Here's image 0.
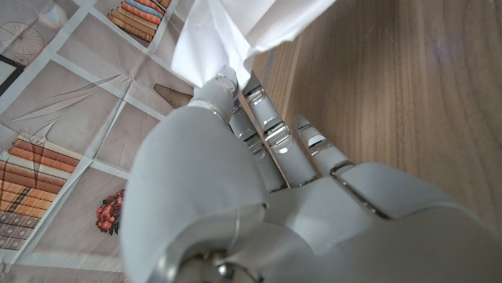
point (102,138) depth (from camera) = 16.9 inches
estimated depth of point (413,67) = 7.2 inches
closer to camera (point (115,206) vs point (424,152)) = point (424,152)
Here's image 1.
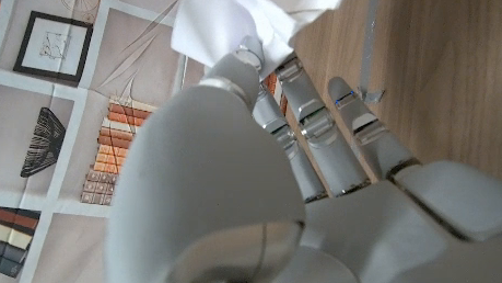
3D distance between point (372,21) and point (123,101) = 17.5 inches
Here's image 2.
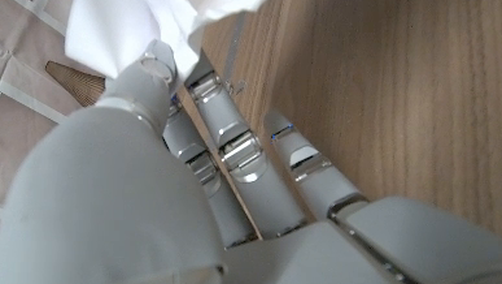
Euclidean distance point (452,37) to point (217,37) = 12.0 inches
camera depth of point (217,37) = 17.9 inches
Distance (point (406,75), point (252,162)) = 6.5 inches
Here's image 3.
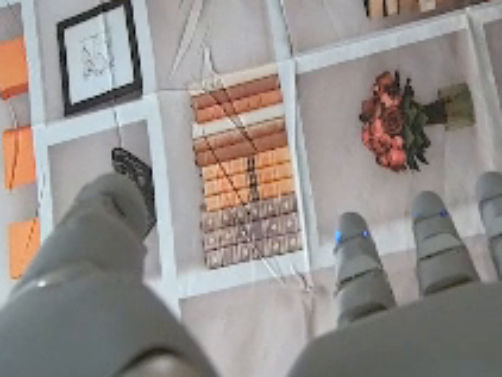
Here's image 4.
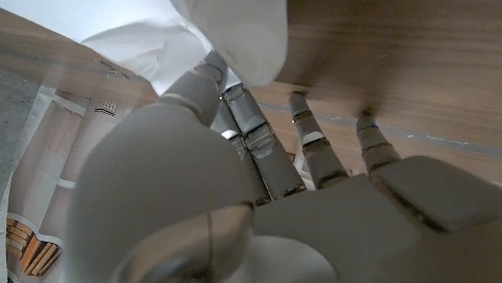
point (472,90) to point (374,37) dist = 2.4 inches
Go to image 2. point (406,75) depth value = 9.1 inches
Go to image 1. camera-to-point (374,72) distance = 10.1 inches
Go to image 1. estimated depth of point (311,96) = 4.6 inches
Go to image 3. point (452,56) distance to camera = 19.7 inches
